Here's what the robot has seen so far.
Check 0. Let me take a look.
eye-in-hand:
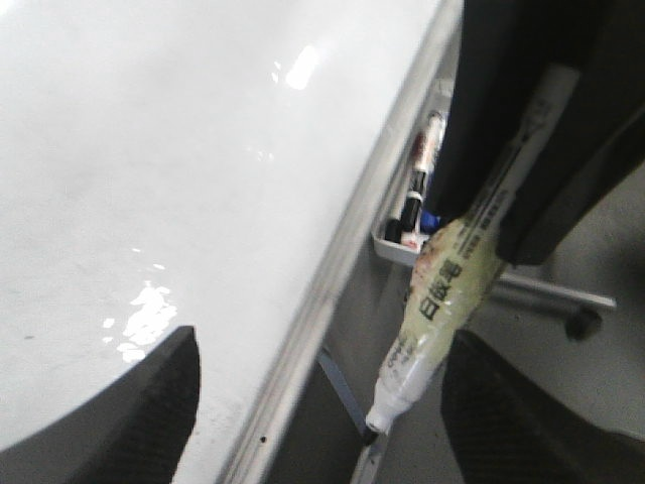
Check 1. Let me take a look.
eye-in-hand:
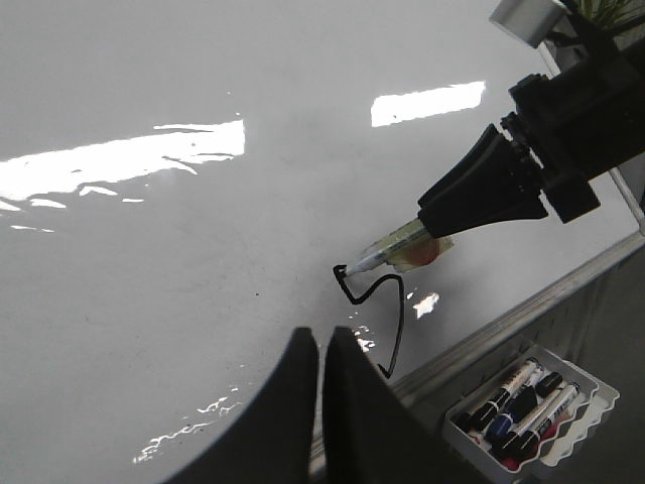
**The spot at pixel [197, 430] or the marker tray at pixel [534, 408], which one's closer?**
It looks like the spot at pixel [197, 430] is nearer.

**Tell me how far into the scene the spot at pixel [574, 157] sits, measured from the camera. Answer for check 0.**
It's 108 millimeters away.

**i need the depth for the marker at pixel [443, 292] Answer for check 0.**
Close to 136 millimeters.

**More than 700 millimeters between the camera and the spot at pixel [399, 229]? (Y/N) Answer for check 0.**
N.

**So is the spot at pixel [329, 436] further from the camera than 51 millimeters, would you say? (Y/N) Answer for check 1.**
Y.

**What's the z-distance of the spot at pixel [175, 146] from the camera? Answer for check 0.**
The depth is 224 millimeters.

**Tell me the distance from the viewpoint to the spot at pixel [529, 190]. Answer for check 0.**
Roughly 116 millimeters from the viewpoint.

